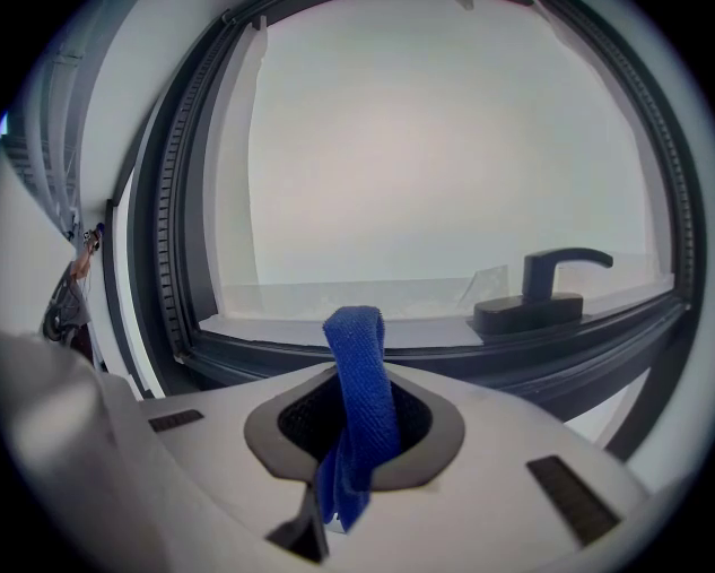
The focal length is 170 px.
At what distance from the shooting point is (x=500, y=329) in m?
0.105

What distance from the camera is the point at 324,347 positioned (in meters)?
0.132

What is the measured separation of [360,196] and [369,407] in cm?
16.8

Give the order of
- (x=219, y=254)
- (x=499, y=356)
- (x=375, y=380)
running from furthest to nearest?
1. (x=219, y=254)
2. (x=499, y=356)
3. (x=375, y=380)

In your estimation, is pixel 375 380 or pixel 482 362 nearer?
pixel 375 380

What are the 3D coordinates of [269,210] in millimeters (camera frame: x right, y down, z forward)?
(-107, -91, 182)

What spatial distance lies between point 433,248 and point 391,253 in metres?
0.040

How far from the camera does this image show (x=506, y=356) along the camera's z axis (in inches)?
3.55

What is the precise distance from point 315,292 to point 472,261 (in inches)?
6.39

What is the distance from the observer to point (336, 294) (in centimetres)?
17.9

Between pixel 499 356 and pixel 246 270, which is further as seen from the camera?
pixel 246 270

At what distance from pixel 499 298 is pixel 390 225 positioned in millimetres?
122

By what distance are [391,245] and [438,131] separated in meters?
0.130

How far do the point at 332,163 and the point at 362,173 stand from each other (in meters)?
0.036

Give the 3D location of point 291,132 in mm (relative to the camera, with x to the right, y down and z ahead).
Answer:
(-81, -189, 158)

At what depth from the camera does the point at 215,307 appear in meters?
0.212

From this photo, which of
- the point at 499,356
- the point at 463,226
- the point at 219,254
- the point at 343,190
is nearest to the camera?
the point at 499,356

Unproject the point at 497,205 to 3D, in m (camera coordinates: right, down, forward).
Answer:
(0.133, -0.077, 0.125)

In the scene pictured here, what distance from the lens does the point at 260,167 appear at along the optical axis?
17.6cm

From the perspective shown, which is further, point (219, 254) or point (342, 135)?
point (219, 254)

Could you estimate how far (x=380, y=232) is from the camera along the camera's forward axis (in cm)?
15.8

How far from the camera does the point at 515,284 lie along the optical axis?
5.22 inches

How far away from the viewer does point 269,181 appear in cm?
17.6
